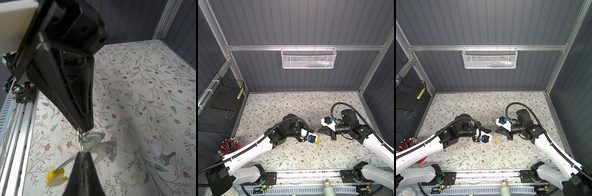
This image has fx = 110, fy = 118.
### fingertips to the loose key at <165, 158>, forward component along the gripper's axis only? Use millimetres.
127 mm.

### how much sideways and how much vertical for the gripper to target the loose key at <165, 158>
Use millimetres.
218 mm to the right, 185 mm down.

